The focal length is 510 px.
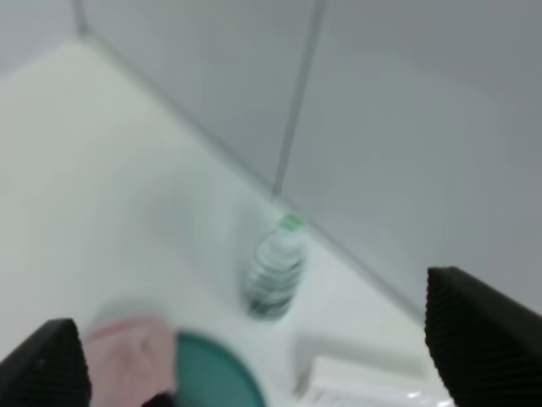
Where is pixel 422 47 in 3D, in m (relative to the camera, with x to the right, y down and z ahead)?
(0.117, -0.122, 0.407)

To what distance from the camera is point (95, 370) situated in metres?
0.53

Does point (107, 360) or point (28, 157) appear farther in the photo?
point (28, 157)

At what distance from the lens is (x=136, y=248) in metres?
0.63

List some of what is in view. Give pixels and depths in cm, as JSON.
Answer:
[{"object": "towel", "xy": [128, 360], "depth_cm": 53.8}]

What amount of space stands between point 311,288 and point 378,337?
0.10 metres

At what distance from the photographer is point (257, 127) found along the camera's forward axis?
0.62 metres

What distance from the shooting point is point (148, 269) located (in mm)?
619

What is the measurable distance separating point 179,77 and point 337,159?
0.865 ft

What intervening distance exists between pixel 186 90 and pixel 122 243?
22.1 cm

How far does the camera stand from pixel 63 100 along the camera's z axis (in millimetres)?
737

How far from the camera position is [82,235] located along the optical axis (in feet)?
2.06

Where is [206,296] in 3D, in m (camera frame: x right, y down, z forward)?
(-0.079, 0.110, 0.613)

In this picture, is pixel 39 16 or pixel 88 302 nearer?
pixel 88 302

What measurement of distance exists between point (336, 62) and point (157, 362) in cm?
35.3

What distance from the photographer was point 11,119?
2.304 ft

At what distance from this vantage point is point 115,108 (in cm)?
74.6
